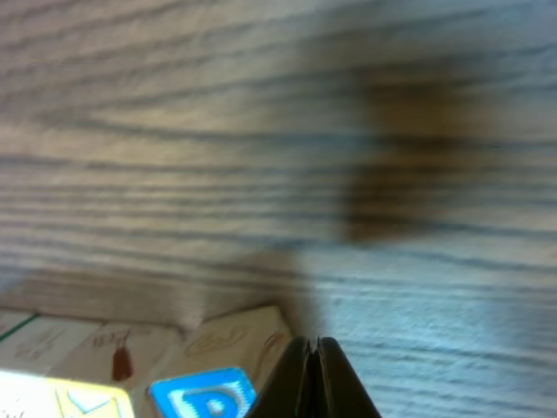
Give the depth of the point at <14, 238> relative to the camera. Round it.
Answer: about 16 centimetres
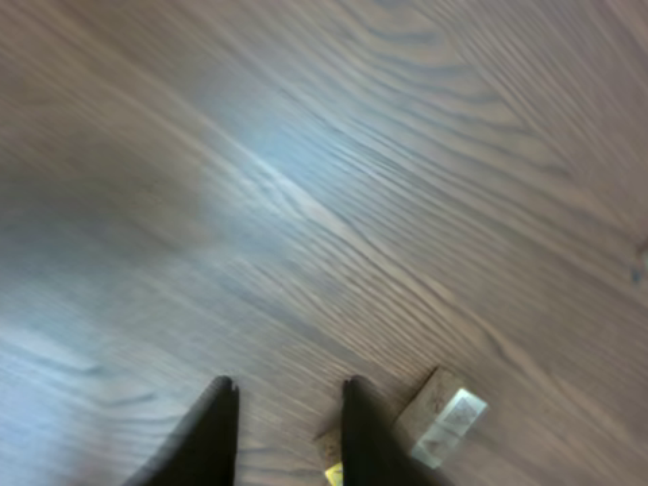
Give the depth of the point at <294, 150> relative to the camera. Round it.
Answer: about 26 centimetres
